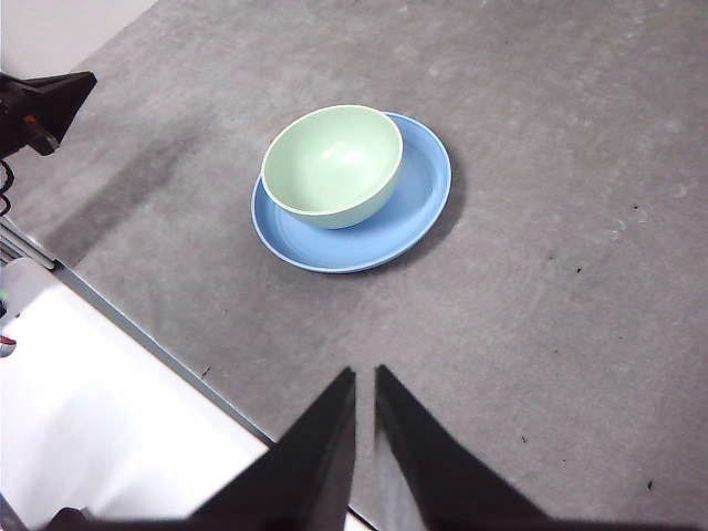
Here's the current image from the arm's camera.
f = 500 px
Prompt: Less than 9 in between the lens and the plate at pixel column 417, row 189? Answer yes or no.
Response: no

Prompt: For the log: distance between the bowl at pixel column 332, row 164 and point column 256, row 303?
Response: 6.3 in or so.

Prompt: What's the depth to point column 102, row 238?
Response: Roughly 21.7 in.

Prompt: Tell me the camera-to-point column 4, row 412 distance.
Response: About 18.0 in from the camera.

